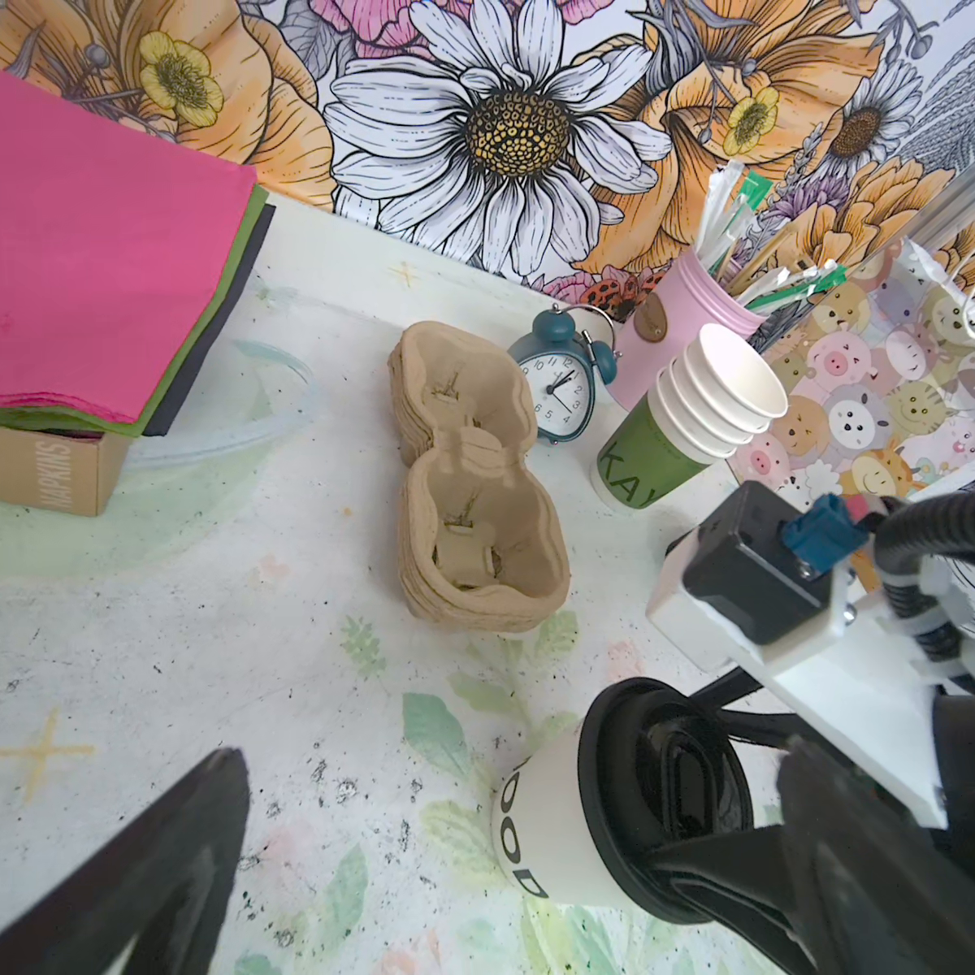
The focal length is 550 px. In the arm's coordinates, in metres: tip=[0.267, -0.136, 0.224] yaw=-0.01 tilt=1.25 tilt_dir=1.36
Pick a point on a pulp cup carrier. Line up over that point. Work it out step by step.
Pulp cup carrier: pixel (478, 472)
Spot straight below the gripper: (251, 916)
Error right in the image ≈ 0.062 m
Error up in the image ≈ 0.208 m
Image right, in the arm's axes = (cos(yaw), sin(yaw)) = (cos(-0.01), sin(-0.01)) = (1.000, -0.010)
Image up, in the arm's axes = (-sin(yaw), cos(yaw)) = (0.010, 1.000)
Move = error right × image right + error up × image up = 0.062 × (1.000, -0.010) + 0.208 × (0.010, 1.000) = (0.064, 0.207) m
Target = tip + move = (0.267, -0.136) + (0.064, 0.207) = (0.331, 0.071) m
Distance to move = √(0.064² + 0.207²) = 0.217 m
Lined up already (within 0.02 m)? 0.217 ≥ 0.02, so no
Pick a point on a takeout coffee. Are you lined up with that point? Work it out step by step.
Takeout coffee: pixel (600, 811)
Spot straight below the gripper: (251, 916)
Error right in the image ≈ 0.104 m
Error up in the image ≈ 0.026 m
Image right, in the arm's axes = (cos(yaw), sin(yaw)) = (cos(-0.01), sin(-0.01)) = (1.000, -0.010)
Image up, in the arm's axes = (-sin(yaw), cos(yaw)) = (0.010, 1.000)
Move = error right × image right + error up × image up = 0.104 × (1.000, -0.010) + 0.026 × (0.010, 1.000) = (0.104, 0.025) m
Target = tip + move = (0.267, -0.136) + (0.104, 0.025) = (0.371, -0.111) m
Distance to move = √(0.104² + 0.025²) = 0.107 m
Lined up (within 0.02 m)? 0.107 ≥ 0.02, so no
